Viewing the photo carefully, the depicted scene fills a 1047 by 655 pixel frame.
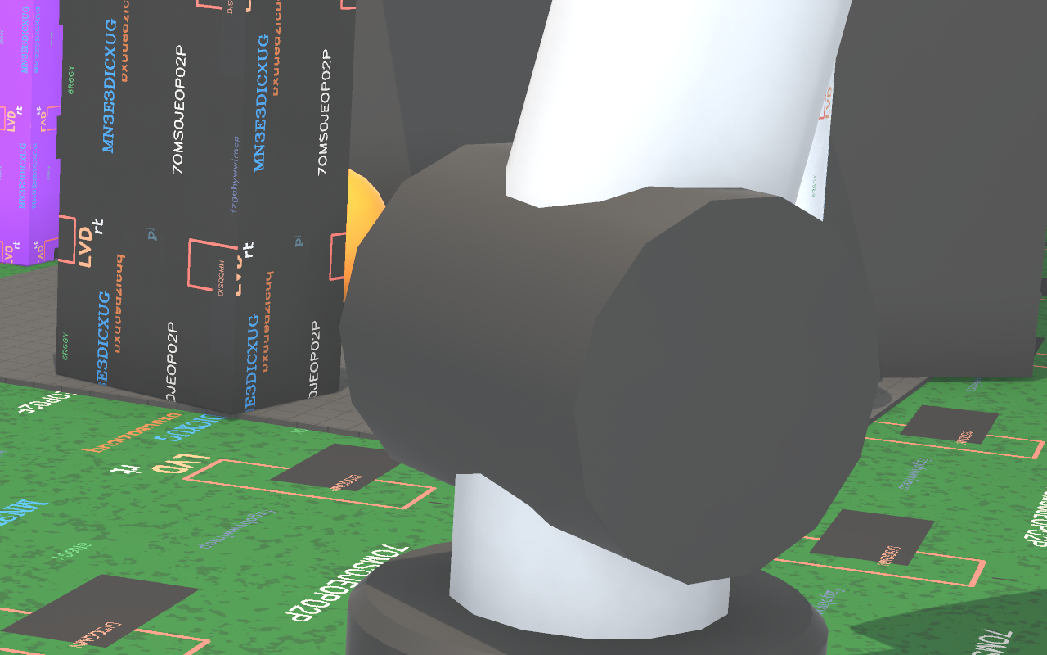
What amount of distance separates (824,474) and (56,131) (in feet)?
2.35

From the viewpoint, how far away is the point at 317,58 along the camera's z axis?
3.023 feet

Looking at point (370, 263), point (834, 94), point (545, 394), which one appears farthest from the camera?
point (834, 94)

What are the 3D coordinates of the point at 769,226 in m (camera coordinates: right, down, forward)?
(0.054, -0.022, 0.551)

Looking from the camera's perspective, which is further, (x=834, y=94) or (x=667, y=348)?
(x=834, y=94)

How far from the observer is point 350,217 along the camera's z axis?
3.626ft

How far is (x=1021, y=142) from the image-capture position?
104.5cm

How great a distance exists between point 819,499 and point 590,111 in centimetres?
10.3

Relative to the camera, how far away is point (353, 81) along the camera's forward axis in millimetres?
1445

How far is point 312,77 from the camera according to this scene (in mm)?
920

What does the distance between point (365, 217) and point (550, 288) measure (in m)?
0.57

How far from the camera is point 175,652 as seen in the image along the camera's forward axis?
2.144ft

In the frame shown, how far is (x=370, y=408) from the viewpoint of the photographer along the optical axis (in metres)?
0.60

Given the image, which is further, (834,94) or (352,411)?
(834,94)

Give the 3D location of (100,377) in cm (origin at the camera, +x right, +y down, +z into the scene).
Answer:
(-16.0, 1.9, 95.0)

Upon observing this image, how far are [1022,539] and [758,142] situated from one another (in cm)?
29.3

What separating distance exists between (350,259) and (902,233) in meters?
0.24

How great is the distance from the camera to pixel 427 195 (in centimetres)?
59.7

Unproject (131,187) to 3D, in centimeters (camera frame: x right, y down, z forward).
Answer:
(-14.5, -5.2, 92.9)

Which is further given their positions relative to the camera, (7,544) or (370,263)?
(7,544)

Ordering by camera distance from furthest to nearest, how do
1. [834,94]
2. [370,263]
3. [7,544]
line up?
[834,94], [7,544], [370,263]

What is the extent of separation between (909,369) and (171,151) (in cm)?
33.0

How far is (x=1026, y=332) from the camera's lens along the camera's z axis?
106.4cm
